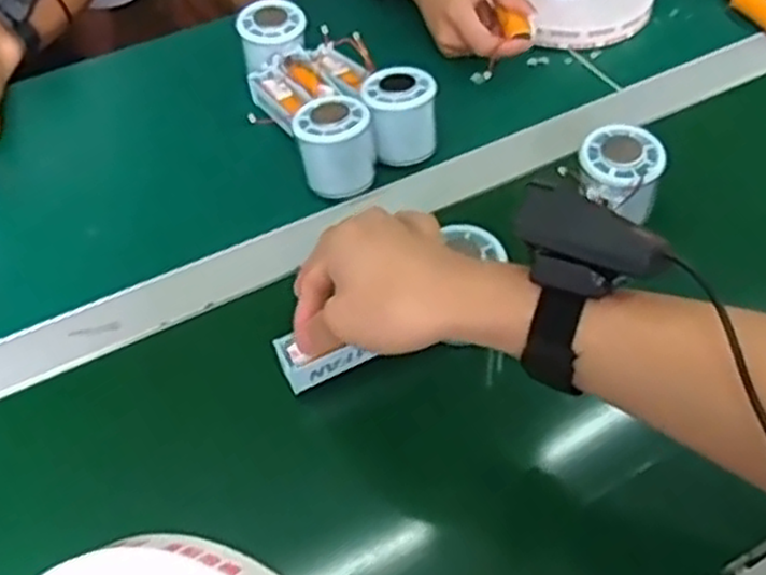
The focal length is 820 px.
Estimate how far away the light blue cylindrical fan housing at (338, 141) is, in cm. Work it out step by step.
Edge pixels: (336, 94), (336, 201)
True size ≈ 7.9 cm
Apparent size = 201 - 94 = 107 px
Depth = focal length * true size / apparent size = 820 * 7.9 / 107 = 60.5 cm
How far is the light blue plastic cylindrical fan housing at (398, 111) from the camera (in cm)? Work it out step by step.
Edge pixels: (398, 66), (398, 168)
True size ≈ 7.9 cm
Apparent size = 168 - 66 = 102 px
Depth = focal length * true size / apparent size = 820 * 7.9 / 102 = 63.5 cm
